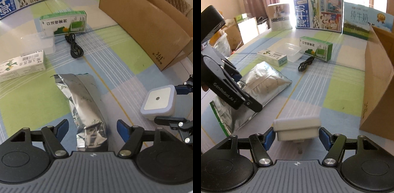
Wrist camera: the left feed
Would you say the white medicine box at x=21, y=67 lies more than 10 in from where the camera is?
no
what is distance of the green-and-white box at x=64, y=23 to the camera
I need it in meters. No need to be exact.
0.21
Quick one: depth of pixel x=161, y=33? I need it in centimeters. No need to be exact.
19
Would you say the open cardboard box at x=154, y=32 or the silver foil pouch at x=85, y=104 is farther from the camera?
open cardboard box
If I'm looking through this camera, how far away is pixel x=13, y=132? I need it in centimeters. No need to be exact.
15
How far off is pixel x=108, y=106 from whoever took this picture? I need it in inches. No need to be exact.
8
